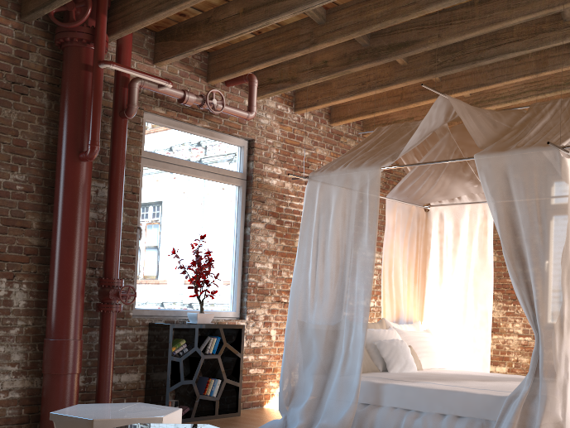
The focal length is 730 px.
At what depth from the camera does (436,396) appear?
497 centimetres

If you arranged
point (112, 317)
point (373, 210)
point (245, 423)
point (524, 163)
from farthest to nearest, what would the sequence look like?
point (245, 423) > point (112, 317) > point (373, 210) > point (524, 163)

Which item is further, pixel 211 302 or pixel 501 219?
pixel 211 302

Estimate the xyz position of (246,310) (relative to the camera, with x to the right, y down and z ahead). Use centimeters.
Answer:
(-38, 95, 727)

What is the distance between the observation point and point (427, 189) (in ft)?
22.6

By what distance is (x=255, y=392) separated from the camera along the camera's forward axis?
7273 mm

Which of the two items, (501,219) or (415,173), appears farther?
(415,173)

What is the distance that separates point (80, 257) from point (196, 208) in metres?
1.54

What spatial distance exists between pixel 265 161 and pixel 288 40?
5.04 feet

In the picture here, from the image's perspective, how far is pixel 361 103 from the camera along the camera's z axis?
8.02m

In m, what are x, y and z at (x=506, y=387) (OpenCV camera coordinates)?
(1.60, 1.25, 5.07)

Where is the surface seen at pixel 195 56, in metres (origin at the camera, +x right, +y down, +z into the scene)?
(-0.81, -1.44, 7.01)

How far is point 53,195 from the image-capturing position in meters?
5.93

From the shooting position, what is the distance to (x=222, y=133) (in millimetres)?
7318

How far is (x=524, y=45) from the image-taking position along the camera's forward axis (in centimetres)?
607

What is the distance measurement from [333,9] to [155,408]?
368 cm

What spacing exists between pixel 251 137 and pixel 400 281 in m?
2.07

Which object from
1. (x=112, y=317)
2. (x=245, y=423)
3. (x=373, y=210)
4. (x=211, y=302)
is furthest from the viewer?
(x=211, y=302)

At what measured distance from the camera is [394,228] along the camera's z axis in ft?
22.7

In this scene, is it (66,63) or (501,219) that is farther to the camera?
(66,63)

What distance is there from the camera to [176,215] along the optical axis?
6.86 m

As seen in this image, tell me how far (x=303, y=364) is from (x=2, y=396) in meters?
2.22

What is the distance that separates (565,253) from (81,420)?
2.99 metres
